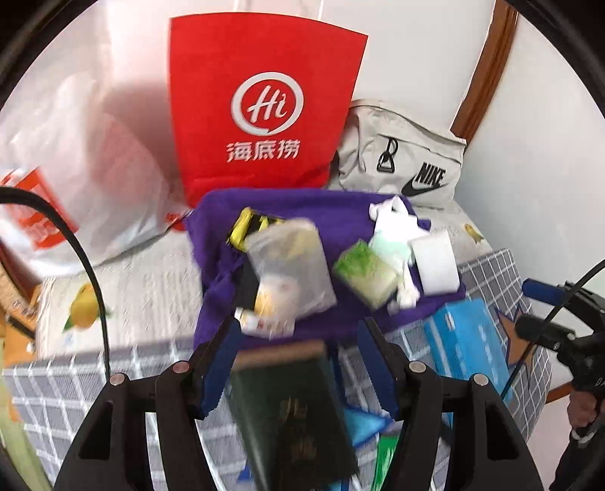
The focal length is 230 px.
Prompt: How far from the camera would you say point [328, 251] is? Give it in inches. Roughly is fine. Answer in JSON.
Response: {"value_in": 12}

Prompt: Point [115, 216] is how far from the camera? Give it in inches. Roughly is fine. Answer in JSON.
Response: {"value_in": 7}

Prompt: Would you say point [363, 153] sits under 6 inches away from the camera? Answer in JSON.
Response: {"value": false}

